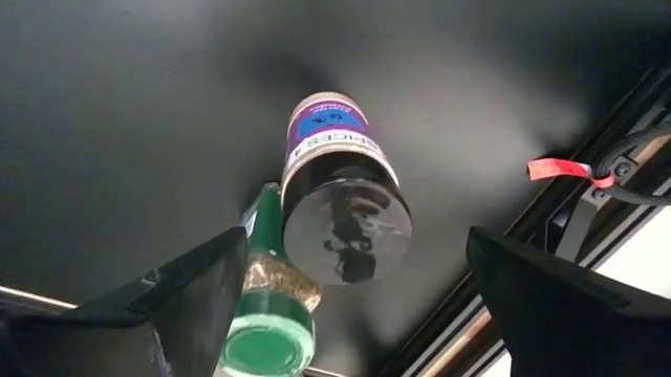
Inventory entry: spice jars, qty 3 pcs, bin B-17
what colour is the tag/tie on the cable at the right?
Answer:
It's red.
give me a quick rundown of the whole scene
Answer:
Two spice-type containers are close together on a dark surface, one with a purple and white label and the other with green ends and brownish contents. Black gripper fingers come in from the left and right. On the right there's a metal frame edge with a black cable and a red tag or tie.
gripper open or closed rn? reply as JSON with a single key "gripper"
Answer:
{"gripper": "open"}
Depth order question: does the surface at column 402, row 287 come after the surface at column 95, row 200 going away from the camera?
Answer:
Yes
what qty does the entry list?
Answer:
3 pcs
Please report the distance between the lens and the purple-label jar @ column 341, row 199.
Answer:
10.6 centimetres
